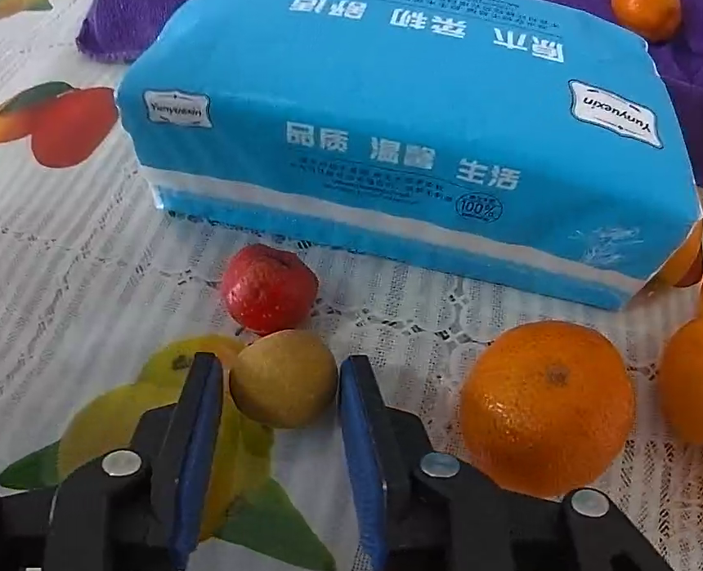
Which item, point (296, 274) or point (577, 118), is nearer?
point (577, 118)

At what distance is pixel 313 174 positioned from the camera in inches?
4.92

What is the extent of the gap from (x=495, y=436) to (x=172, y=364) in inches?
3.41

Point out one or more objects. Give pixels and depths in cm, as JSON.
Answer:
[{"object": "small yellow-green fruit", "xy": [284, 378], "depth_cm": 11.1}, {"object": "large orange", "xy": [549, 407], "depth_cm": 9.9}, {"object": "blue tissue pack", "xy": [402, 119], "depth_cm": 10.7}, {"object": "small red fruit", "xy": [269, 287], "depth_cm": 12.5}]

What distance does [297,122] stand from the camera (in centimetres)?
11.1

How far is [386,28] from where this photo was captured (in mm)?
120

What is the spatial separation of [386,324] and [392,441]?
0.057 meters

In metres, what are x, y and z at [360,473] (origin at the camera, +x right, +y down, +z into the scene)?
(0.002, 0.034, 0.087)

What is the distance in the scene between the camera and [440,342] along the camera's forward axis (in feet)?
0.461

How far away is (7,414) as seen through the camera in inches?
4.57

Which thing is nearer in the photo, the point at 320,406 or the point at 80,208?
the point at 320,406

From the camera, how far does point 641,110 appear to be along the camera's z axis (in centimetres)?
11.3

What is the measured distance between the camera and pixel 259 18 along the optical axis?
0.122 meters

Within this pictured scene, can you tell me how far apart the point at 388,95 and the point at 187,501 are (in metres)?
0.093

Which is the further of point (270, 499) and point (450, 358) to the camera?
point (450, 358)

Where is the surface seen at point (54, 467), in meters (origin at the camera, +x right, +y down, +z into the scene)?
(-0.075, 0.050, 0.109)

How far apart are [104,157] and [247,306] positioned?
101 millimetres

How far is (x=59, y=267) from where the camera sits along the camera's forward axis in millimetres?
147
